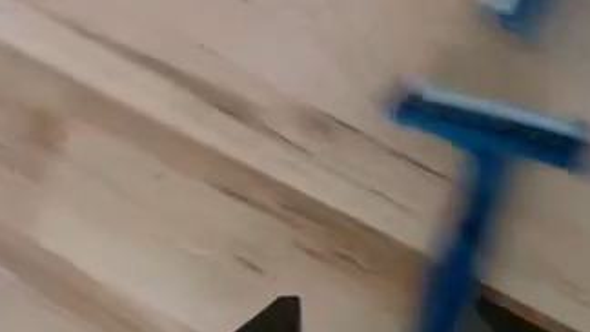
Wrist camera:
From the lens, the blue razor located at <454, 254> is about 4.9 inches away.
From the viewpoint of this photo, the spot at pixel <66, 216> is 5.9 inches away.
In this image, the depth of the spot at pixel <6, 55> is roughly 5.9 inches.
